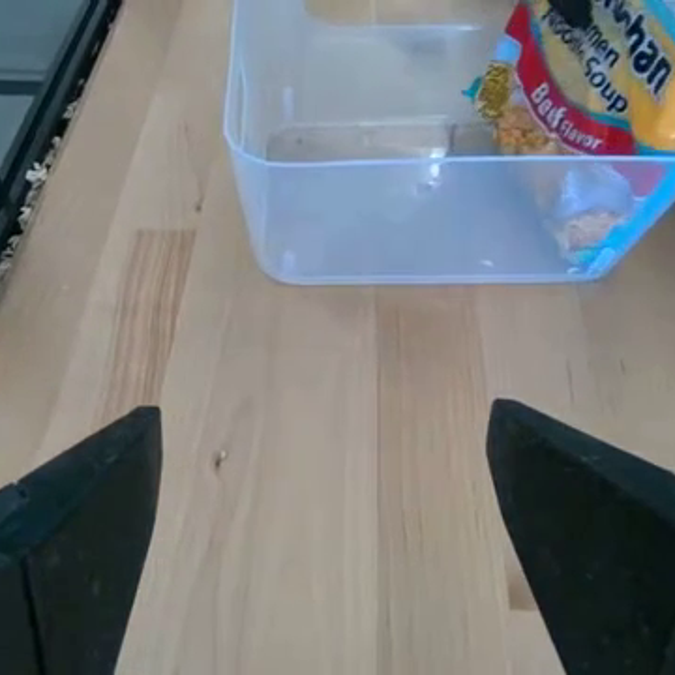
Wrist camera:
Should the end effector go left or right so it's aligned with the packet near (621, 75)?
Right.
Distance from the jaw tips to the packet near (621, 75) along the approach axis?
168 mm.
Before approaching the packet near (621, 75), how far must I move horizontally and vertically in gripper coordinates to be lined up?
133 mm to the right and 69 mm up.
